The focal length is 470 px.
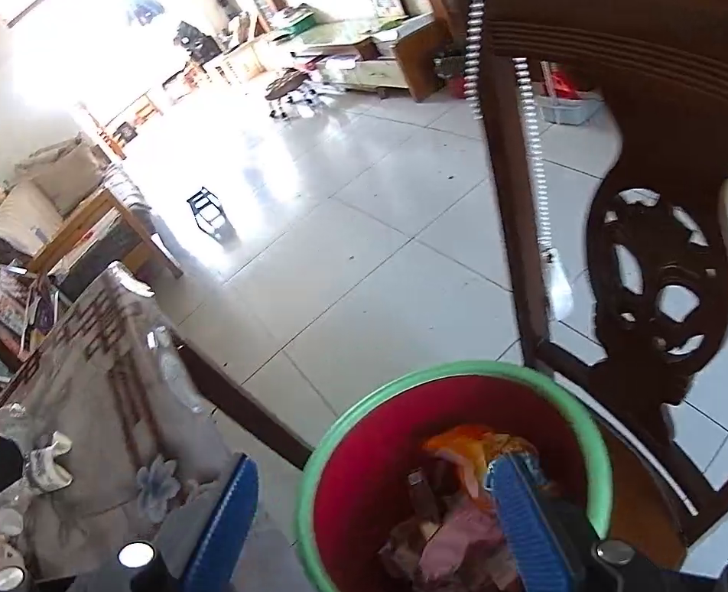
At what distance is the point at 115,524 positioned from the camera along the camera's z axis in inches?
13.39

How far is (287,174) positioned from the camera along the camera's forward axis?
97.31 inches

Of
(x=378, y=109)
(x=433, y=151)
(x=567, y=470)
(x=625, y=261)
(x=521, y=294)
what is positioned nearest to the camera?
(x=567, y=470)

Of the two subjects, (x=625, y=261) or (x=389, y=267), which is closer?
(x=625, y=261)

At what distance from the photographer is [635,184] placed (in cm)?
31.7

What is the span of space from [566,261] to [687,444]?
0.647 m

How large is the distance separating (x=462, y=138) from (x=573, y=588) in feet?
6.851

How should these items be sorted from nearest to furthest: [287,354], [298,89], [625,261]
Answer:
[625,261] → [287,354] → [298,89]

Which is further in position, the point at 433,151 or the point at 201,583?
the point at 433,151

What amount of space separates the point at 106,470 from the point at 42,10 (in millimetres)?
5335

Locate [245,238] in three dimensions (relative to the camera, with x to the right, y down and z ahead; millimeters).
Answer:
(-567, -282, 2199)

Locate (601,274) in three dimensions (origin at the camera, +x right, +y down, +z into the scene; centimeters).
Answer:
(22.5, -2.5, 40.8)

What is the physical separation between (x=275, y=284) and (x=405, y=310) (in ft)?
2.036

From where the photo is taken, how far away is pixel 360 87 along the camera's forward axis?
9.239ft

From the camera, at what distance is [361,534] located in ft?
1.363

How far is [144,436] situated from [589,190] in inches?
59.80

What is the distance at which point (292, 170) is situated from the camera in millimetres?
2482

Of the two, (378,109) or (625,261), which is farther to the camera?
(378,109)

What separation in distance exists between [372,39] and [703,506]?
104.95 inches

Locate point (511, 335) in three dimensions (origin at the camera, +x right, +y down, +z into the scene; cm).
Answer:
(39.2, 10.0, 120.6)

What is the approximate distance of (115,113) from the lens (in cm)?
440.0

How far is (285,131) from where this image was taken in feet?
9.740

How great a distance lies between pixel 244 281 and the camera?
1.936 m
